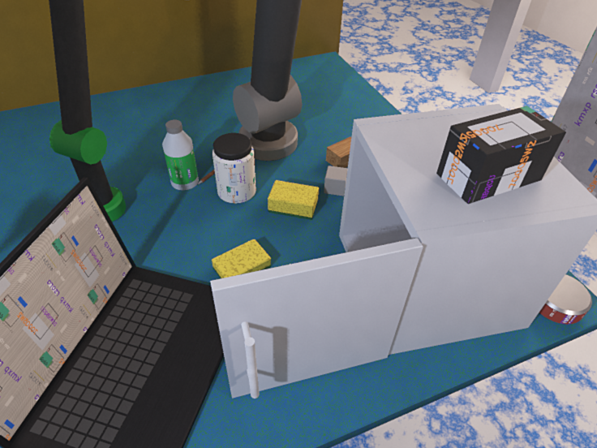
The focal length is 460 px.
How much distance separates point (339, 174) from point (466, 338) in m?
0.40

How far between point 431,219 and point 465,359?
278 mm

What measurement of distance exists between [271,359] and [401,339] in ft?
0.66

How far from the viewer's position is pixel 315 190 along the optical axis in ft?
2.98

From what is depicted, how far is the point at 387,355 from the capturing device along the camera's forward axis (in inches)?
27.13

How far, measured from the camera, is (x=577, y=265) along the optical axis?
5.858 feet

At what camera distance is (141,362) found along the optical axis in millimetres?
670

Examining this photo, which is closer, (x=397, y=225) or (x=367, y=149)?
(x=367, y=149)

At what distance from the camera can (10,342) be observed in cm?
56.7

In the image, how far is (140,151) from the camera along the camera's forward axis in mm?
1049

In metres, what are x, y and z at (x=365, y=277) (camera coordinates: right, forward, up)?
(0.077, 0.528, -0.062)

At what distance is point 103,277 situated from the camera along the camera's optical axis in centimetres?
71.9

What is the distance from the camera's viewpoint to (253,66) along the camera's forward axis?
909 millimetres

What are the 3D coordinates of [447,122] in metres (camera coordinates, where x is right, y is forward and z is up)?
(0.224, 0.694, 0.152)

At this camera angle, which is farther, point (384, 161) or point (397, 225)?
point (397, 225)

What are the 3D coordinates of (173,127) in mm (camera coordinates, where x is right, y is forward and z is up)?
(-237, 868, 183)

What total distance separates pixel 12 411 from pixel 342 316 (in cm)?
44.0

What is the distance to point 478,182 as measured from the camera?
542 mm

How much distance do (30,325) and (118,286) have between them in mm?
172

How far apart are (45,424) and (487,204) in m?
0.64
